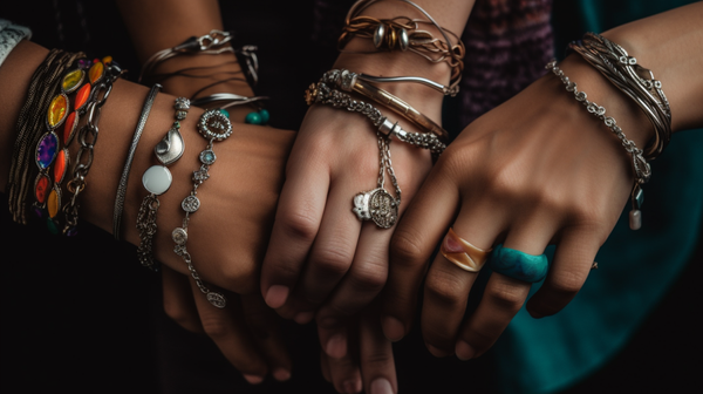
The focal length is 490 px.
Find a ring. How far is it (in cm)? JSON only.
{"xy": [519, 264], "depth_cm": 18.7}
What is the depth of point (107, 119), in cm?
22.0
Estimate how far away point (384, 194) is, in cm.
20.4
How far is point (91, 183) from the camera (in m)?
0.219
